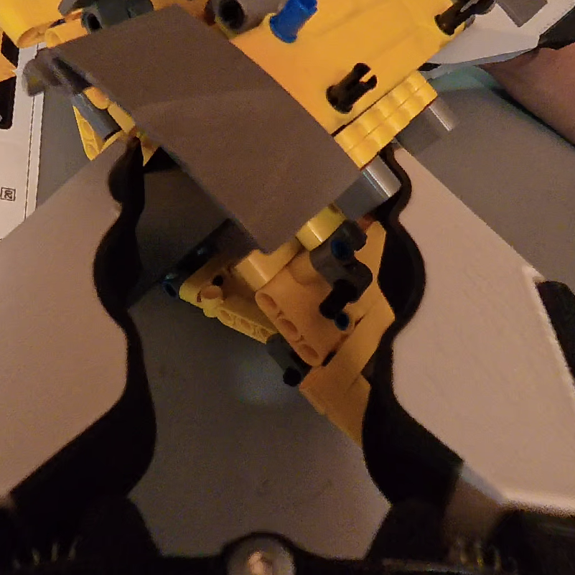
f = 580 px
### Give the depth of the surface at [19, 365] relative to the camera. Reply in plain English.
The surface at [19, 365] sits 8 cm from the camera.

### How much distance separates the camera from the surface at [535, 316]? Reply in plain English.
The surface at [535, 316] is at a depth of 9 cm.

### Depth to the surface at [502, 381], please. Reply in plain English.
In camera coordinates, the surface at [502, 381] has a depth of 8 cm.

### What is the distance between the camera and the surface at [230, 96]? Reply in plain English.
The surface at [230, 96] appears at a camera distance of 9 cm.

